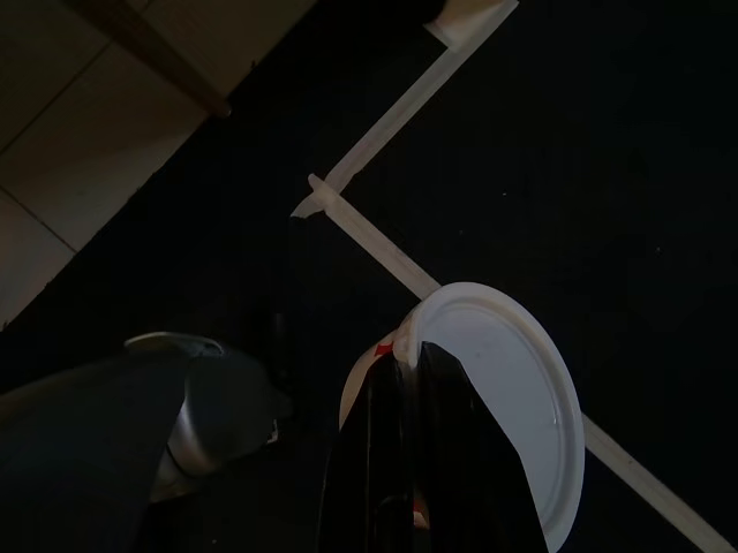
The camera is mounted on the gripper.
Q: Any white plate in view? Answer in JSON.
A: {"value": true}
